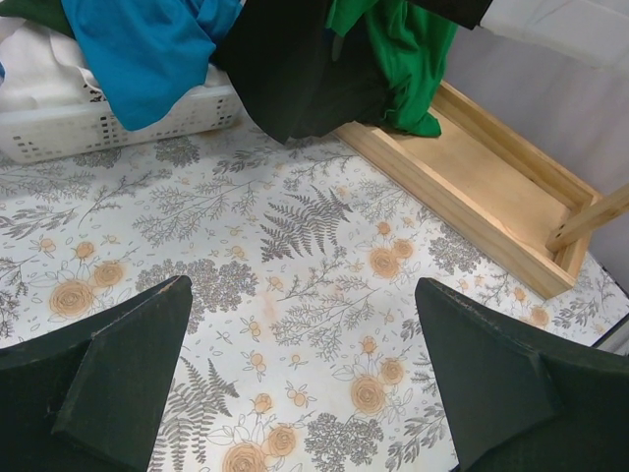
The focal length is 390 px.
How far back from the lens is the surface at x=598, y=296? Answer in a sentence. The range from the camera to the surface at x=598, y=296 is 0.598 meters.
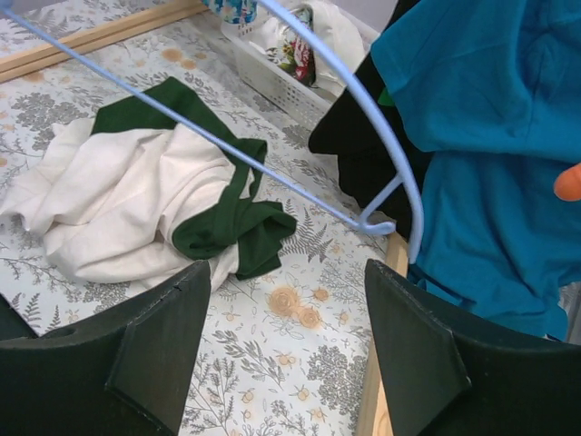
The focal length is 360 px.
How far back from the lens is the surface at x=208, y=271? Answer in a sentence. The range from the camera to the surface at x=208, y=271 is 0.146 meters.
